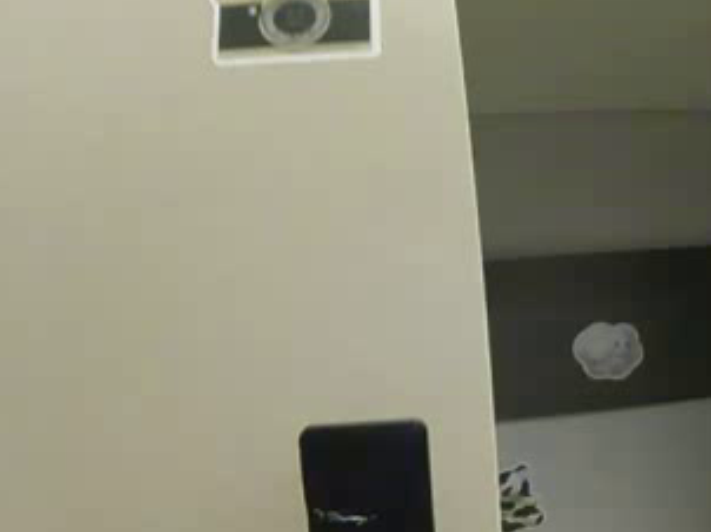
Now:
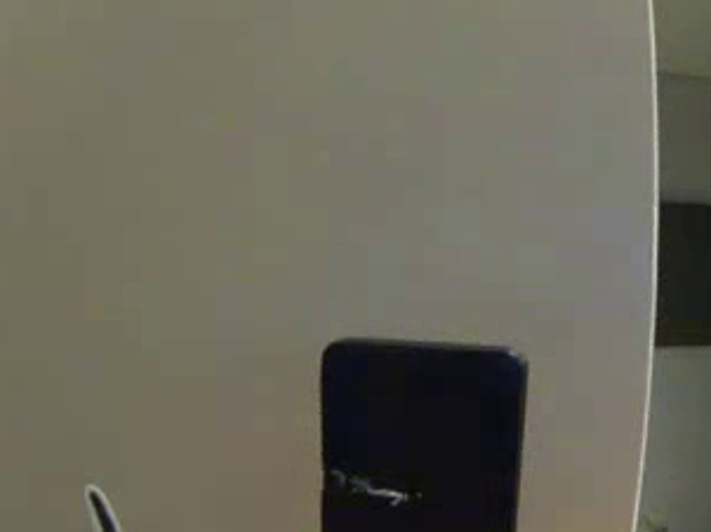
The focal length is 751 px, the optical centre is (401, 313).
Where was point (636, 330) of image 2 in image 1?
[480, 412]
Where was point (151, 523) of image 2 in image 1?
out of view
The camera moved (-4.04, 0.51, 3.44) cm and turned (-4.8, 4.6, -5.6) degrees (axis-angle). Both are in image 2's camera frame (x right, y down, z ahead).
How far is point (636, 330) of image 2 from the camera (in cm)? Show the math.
Match in image 1: (480, 412)
Lens distortion: too large to triangulate
Estimated depth ~ 13.7 cm
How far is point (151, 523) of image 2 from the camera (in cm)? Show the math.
Match in image 1: out of view, so can't triangulate
Estimated depth ~ 16.1 cm
